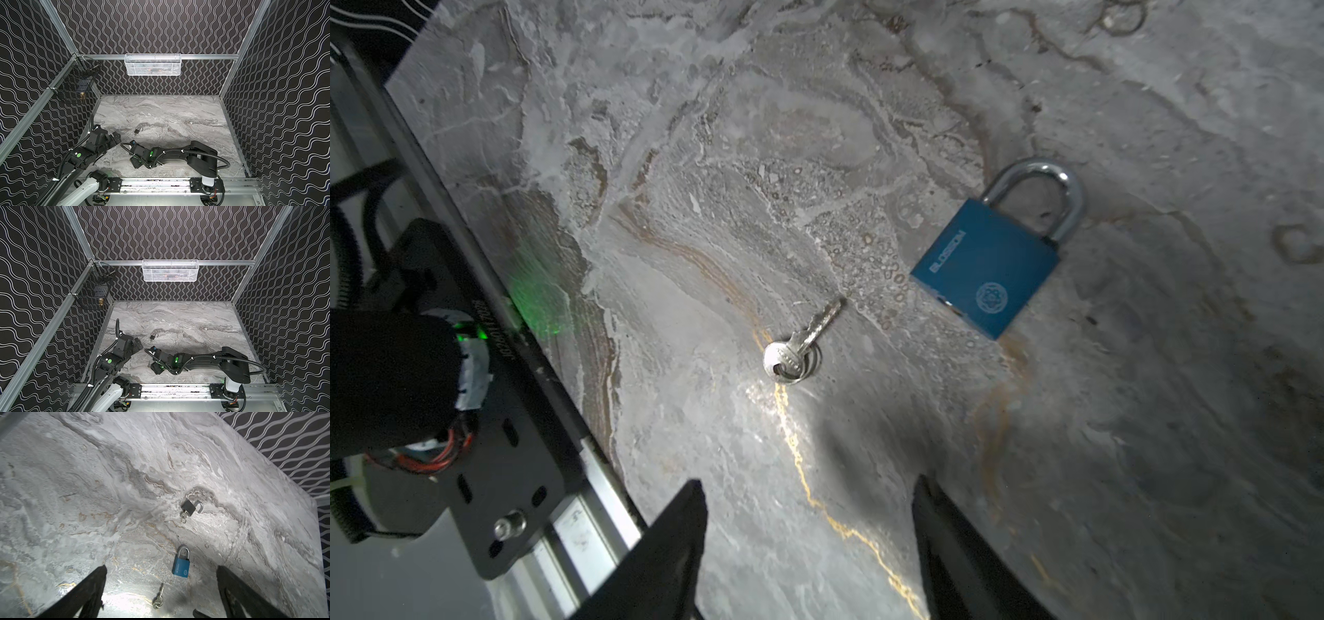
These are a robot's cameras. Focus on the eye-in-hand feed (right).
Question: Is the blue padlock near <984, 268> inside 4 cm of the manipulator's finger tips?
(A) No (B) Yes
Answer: A

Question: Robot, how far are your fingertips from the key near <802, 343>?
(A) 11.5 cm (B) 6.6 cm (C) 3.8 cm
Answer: B

